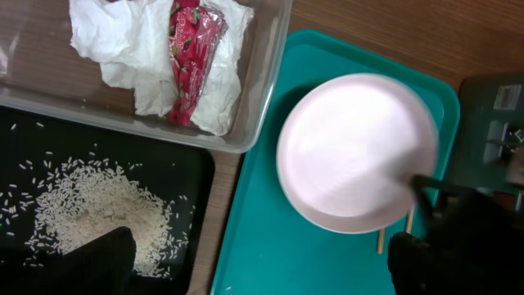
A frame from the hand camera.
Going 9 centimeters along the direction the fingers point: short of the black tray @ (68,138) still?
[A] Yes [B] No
[A] Yes
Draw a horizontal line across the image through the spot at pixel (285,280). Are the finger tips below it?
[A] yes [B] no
[B] no
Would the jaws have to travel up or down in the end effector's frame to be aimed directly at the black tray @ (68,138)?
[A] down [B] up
[A] down
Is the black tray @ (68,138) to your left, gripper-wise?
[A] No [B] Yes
[B] Yes
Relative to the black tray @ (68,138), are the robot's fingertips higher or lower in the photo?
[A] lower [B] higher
[A] lower
